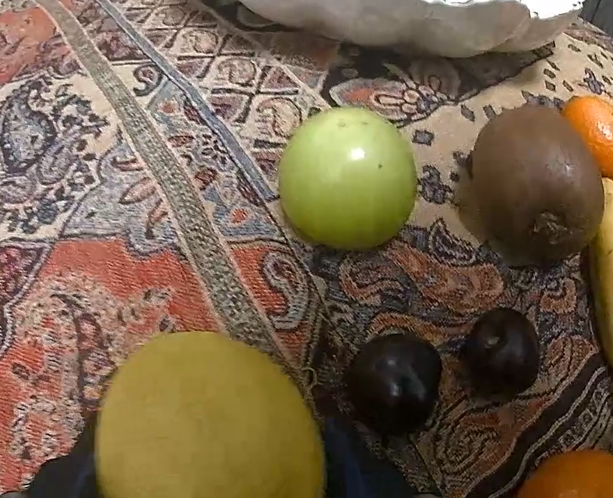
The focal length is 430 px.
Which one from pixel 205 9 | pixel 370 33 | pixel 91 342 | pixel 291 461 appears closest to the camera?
pixel 291 461

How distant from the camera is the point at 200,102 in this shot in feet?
0.630

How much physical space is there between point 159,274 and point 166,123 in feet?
0.260

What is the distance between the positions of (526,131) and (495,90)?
101mm

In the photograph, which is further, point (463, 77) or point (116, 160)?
point (463, 77)

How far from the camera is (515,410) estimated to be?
0.128m

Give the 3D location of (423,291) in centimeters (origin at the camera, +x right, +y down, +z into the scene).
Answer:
(4.2, 1.4, 14.8)

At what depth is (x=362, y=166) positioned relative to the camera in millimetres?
129

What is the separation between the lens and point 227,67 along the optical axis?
0.686ft

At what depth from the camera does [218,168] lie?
0.558ft

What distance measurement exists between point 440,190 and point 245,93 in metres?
0.100

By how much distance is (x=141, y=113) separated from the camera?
186 millimetres

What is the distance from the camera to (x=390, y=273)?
151mm

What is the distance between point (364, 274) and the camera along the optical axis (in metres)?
0.150

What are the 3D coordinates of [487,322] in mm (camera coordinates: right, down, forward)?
(59, 21, 127)

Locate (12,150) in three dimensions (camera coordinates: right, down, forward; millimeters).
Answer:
(-140, -55, 171)

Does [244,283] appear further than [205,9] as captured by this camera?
No

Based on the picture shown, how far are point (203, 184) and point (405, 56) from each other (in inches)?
5.70

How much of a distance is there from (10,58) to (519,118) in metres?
0.293

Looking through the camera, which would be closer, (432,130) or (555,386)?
(555,386)

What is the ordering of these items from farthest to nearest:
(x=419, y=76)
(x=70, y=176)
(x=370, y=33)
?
(x=419, y=76) > (x=370, y=33) > (x=70, y=176)

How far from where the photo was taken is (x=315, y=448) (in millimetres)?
87

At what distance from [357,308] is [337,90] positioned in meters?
0.116
